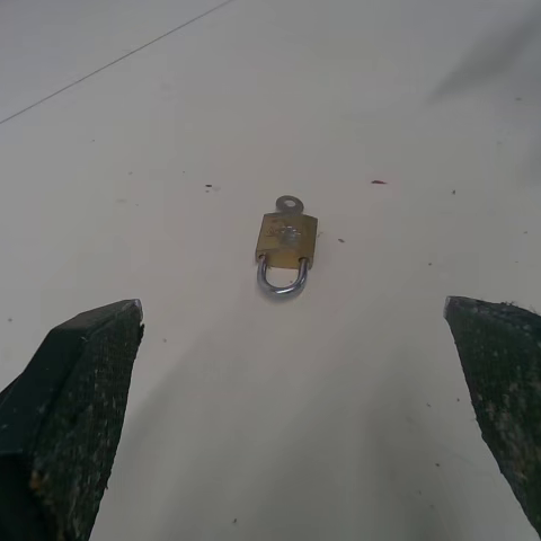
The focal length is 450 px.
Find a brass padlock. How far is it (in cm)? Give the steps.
Position in the image: (287, 233)
Edges: (258, 240), (314, 251)
Size in pixels = √((314 - 258)² + (251 - 240)²) = 57 px
Physical size ≈ 2.3 cm
Distance from the camera = focal length · physical size / size in pixels = 450 · 2.3 / 57 = 18.2 cm
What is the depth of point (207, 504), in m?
0.123
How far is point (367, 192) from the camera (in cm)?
20.5
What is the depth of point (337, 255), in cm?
18.4
